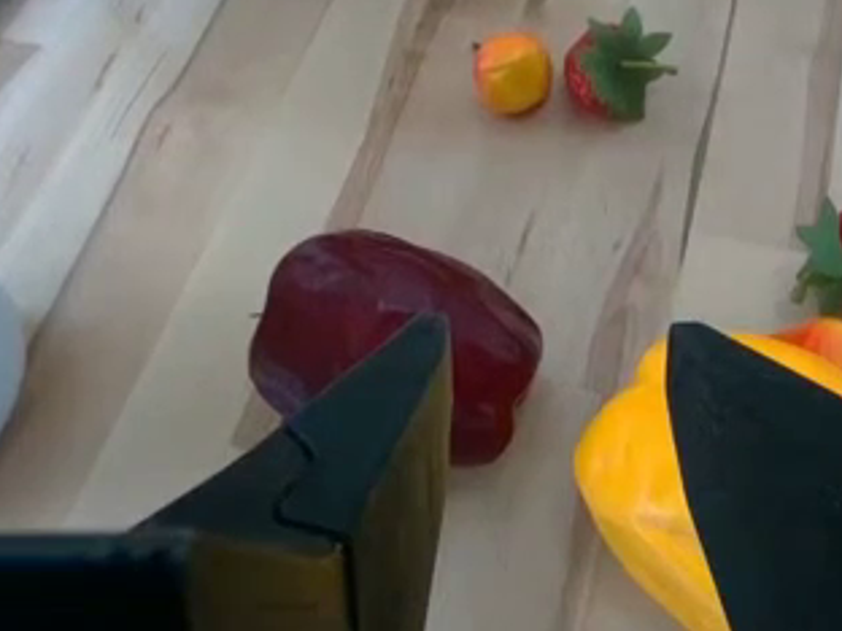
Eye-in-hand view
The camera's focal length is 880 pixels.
Q: In a camera frame with z pointing forward, is the z-offset from the yellow pepper located at (x=624, y=454) to the orange fruit located at (x=511, y=71) positive or negative?
A: positive
Q: First claim: the yellow pepper located at (x=624, y=454) is not nearer the camera than the orange fruit located at (x=511, y=71). Second claim: the orange fruit located at (x=511, y=71) is not nearer the camera than the yellow pepper located at (x=624, y=454). Which is mistaken, the second claim or the first claim?
A: the first claim
